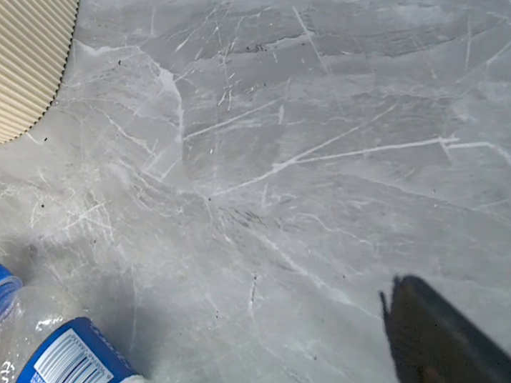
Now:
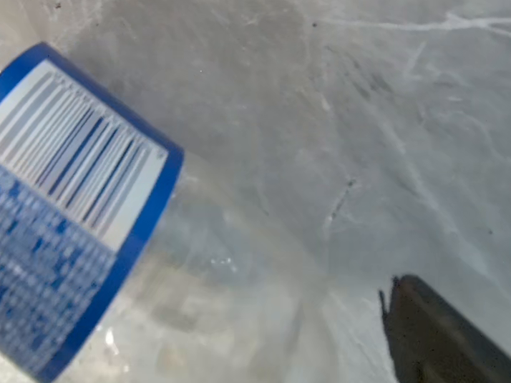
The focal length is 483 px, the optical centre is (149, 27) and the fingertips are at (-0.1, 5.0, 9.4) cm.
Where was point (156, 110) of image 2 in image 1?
[149, 276]
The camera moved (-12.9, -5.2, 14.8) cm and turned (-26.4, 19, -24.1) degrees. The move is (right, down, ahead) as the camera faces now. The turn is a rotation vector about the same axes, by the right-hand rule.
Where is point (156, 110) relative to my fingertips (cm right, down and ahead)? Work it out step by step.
Same point in image 1: (149, 276)
Lens distortion: small
With the camera's turn undone = (149, 276) rotated by (26.4, -19, 24.1) degrees = (-62, -6)
Shift in x = -62 - 156 = -218 px
Pixels from centre = -62 - 149 = -211 px
Depth = (focal length × move right - pixels from centre × move ahead) / shift = (483 × (-12.9) - (-211) × 14.8) / (-218) = (-6230.7 - (-3122.8)) / (-218) = -3107.9 / (-218) = 14.3 cm
Right of the camera ≈ 0.2 cm
Down from the camera ≈ 2.3 cm
From the fingertips = (right, down, depth) - fingertips = (0.2, 2.3, 14.3) - (-0.1, 5.0, 9.4) = (0.3, -2.7, 4.9) cm
Is that point where the fingertips would close? no
